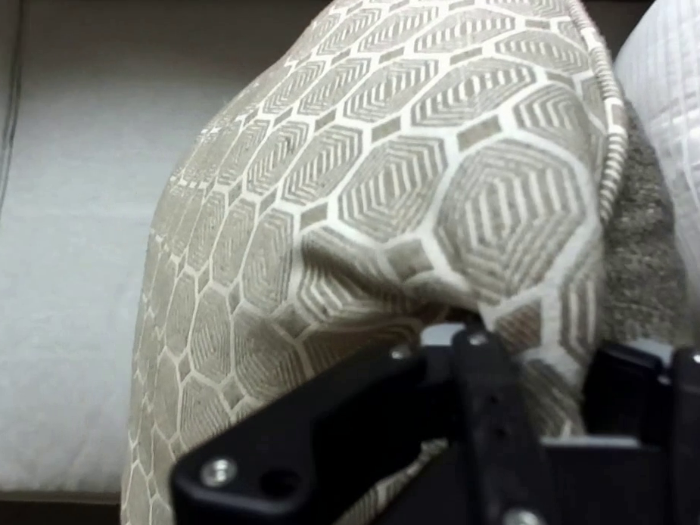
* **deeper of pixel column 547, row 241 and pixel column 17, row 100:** Pixel column 17, row 100.
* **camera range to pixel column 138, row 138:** 27 inches.
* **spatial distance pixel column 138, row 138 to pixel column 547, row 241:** 26 inches.
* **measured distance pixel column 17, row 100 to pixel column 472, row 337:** 30 inches.
